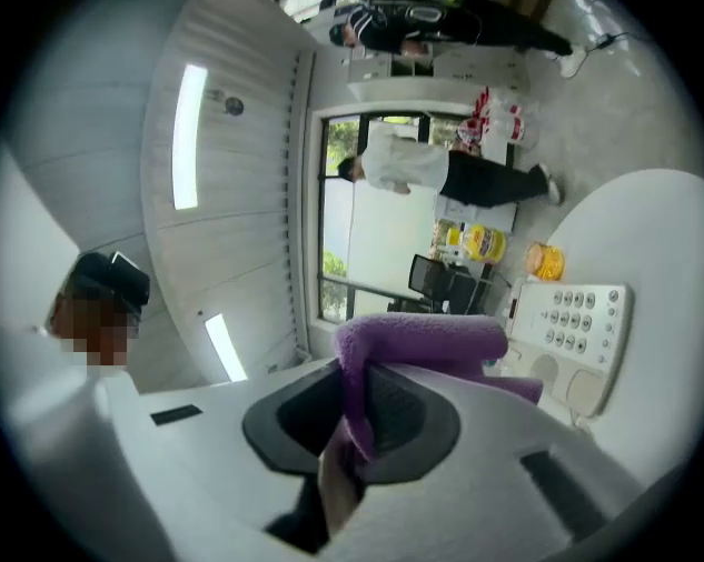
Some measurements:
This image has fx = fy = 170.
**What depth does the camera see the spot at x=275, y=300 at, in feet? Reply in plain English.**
It's about 9.0 ft away.

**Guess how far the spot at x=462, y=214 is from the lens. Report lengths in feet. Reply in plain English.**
It's 4.7 ft away.

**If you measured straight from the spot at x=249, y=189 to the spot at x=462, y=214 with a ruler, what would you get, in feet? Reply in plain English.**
It comes to 8.1 ft.

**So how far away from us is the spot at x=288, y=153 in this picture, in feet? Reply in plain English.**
Around 6.8 ft.

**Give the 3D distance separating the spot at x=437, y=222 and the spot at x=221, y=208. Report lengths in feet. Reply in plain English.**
About 8.9 ft.

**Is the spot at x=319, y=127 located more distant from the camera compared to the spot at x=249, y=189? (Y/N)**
Y

